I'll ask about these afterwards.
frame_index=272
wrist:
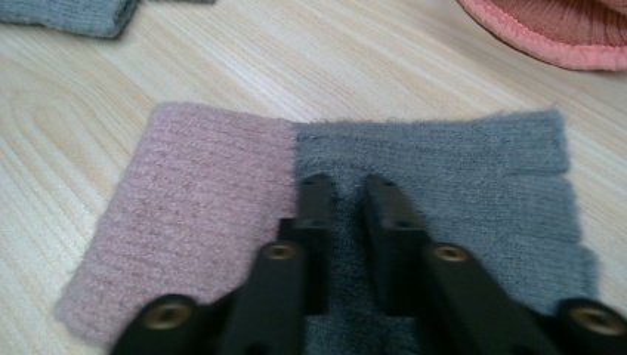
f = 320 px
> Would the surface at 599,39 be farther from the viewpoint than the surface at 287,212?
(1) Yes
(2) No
(1)
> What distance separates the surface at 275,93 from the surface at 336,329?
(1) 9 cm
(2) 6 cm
(1)
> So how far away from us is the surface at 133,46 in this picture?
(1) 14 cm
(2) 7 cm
(1)
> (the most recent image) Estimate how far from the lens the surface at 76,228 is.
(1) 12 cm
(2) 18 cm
(1)
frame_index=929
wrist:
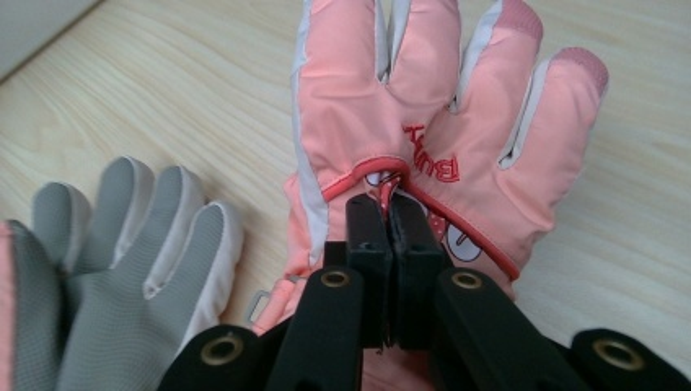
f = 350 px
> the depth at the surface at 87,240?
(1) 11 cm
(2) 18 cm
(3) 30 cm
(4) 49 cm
(2)
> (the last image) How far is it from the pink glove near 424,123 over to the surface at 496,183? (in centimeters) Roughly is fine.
3 cm
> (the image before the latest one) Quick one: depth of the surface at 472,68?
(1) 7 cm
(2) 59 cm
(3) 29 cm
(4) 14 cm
(4)
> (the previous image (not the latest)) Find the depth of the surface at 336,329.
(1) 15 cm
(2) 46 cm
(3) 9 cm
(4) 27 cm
(3)
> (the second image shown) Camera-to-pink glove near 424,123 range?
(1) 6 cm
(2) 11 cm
(2)
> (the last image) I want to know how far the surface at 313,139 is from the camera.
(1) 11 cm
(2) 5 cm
(1)
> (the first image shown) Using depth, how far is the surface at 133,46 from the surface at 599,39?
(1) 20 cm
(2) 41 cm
(1)
